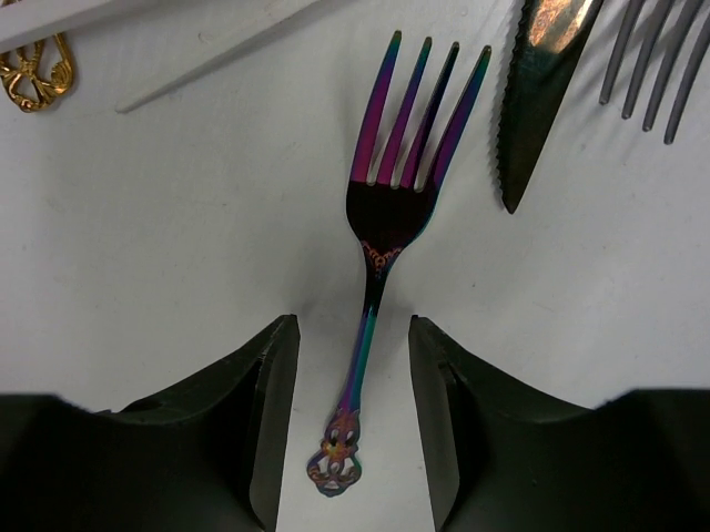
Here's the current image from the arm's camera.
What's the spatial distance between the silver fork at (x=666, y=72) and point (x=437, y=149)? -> 6.0 centimetres
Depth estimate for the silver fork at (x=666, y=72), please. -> 11.0 centimetres
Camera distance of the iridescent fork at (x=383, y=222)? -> 13.2 centimetres
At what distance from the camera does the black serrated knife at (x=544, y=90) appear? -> 11.1 centimetres
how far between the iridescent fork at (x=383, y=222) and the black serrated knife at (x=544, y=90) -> 5.5 centimetres
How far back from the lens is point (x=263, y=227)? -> 13.6 centimetres
